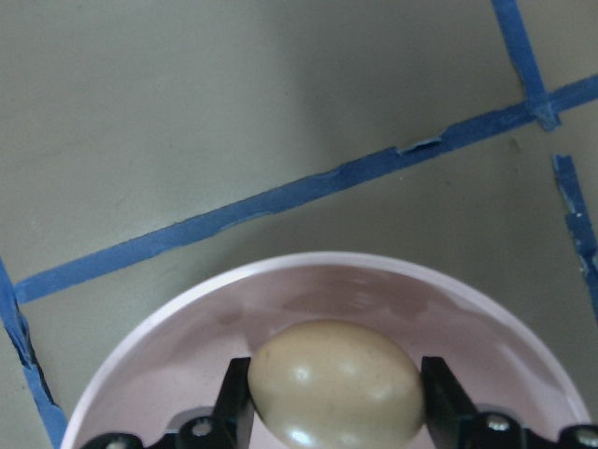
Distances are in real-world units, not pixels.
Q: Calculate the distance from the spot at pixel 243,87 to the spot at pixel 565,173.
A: about 13.9 cm
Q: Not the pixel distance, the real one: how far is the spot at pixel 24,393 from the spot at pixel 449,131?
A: about 21.0 cm
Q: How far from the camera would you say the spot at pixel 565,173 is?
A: about 18.0 cm
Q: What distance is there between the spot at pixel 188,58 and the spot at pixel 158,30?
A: about 1.6 cm
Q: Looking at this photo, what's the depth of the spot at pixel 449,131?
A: about 17.9 cm
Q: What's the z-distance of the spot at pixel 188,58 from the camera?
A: about 17.5 cm
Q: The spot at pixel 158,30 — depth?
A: about 17.5 cm
